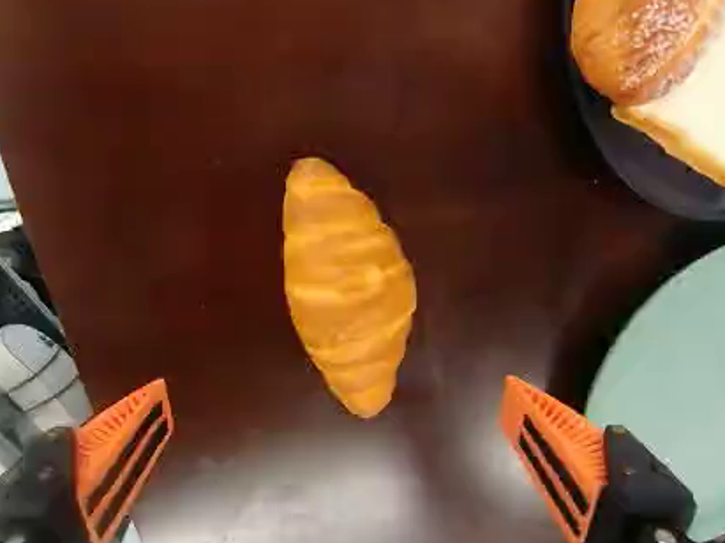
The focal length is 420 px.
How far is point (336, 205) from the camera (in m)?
0.20
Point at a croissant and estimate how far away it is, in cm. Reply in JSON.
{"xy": [348, 274], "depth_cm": 20.3}
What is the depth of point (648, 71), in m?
0.19
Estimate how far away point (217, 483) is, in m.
0.27
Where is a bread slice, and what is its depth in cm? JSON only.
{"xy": [717, 120], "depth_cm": 24.4}
